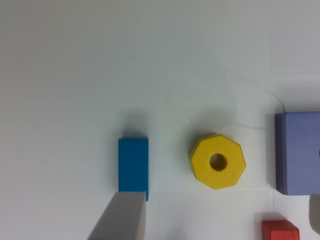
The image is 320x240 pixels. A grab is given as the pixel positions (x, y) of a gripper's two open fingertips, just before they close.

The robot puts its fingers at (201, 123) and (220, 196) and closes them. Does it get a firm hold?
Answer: Yes

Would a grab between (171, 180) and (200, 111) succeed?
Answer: No

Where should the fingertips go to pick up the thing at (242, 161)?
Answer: [[190, 185], [239, 132]]

